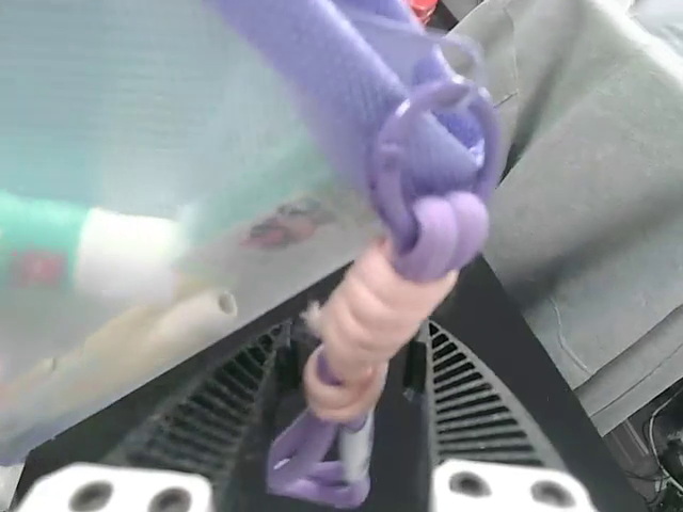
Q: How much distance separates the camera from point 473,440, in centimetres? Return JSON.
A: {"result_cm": 9.1}
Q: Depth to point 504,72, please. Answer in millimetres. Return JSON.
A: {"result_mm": 700}
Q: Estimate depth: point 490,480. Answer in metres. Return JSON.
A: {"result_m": 0.079}
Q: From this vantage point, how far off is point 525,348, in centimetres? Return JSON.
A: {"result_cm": 52.3}
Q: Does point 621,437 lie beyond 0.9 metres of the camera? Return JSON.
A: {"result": true}
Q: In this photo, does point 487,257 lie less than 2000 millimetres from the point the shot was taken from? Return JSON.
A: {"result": true}
